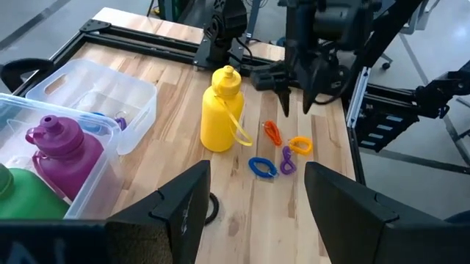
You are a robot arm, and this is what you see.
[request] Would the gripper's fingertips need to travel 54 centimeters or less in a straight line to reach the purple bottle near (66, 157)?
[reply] yep
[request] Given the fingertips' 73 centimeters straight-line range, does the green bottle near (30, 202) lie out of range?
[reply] nope
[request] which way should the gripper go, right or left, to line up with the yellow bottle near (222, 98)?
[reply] left
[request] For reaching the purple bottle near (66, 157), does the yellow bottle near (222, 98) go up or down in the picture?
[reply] down
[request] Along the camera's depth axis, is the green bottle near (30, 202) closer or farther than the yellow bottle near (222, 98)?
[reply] closer
